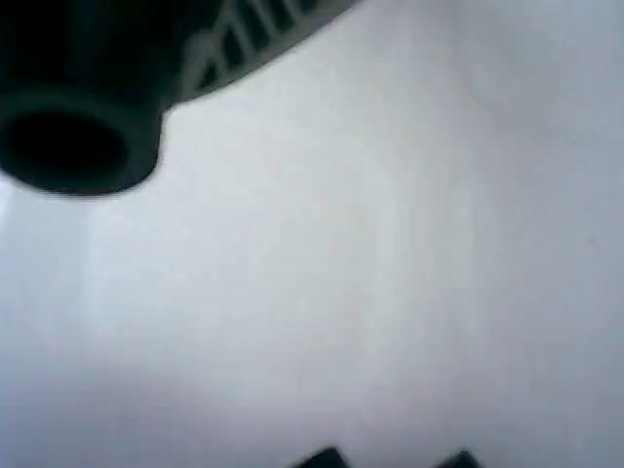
What's the distance to the point at 250,86 from the camera position? In centimeters, please. Just the number.
=> 9
